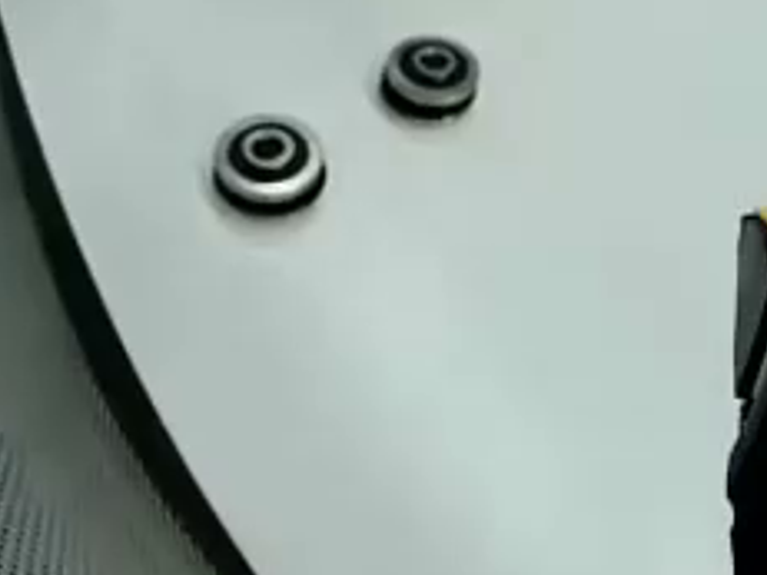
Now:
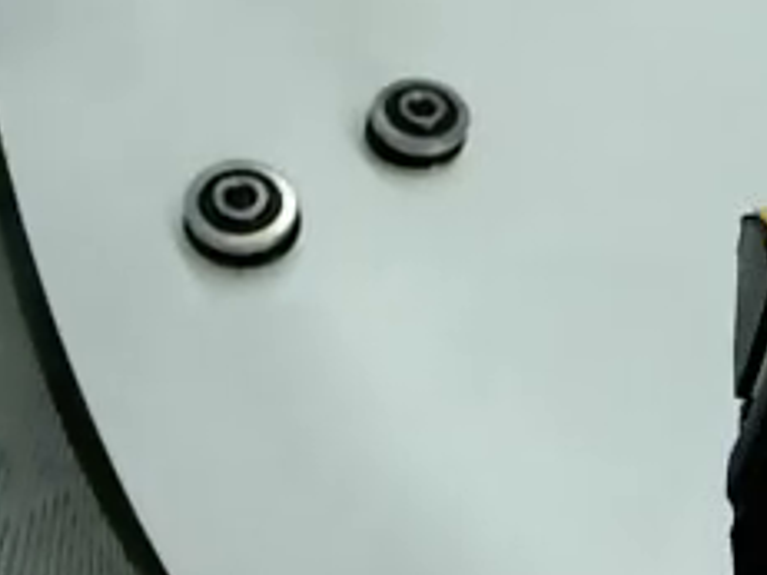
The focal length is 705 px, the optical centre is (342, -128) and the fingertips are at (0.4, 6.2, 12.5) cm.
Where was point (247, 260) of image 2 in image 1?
[275, 209]
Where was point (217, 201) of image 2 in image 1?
[246, 152]
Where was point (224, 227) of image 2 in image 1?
[252, 177]
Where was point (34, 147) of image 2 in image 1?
[60, 115]
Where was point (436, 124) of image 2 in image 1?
[448, 77]
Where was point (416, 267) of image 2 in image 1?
[436, 212]
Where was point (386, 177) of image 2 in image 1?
[403, 129]
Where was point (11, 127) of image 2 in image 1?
[36, 98]
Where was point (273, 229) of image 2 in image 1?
[299, 179]
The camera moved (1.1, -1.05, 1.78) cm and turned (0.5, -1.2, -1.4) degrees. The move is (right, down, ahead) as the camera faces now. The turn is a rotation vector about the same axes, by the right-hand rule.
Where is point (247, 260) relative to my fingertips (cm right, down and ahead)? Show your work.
Same point in image 1: (275, 209)
Lens distortion: too large to triangulate
Estimated depth ~ 22.3 cm
Right of the camera ~ -3.4 cm
Down from the camera ~ 13.8 cm
From the fingertips = (right, down, depth) - fingertips = (-3.4, 13.8, 22.3) - (0.4, 6.2, 12.5) = (-3.8, 7.6, 9.8) cm
Between the fingers? no
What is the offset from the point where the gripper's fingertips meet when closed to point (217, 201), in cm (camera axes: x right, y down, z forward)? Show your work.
Same point in image 1: (246, 152)
Lens distortion: too large to triangulate
Estimated depth ~ 23.3 cm
Right of the camera ~ -4.5 cm
Down from the camera ~ 11.9 cm
From the fingertips = (right, down, depth) - fingertips = (-4.5, 11.9, 23.3) - (0.4, 6.2, 12.5) = (-4.9, 5.7, 10.8) cm
Between the fingers? no
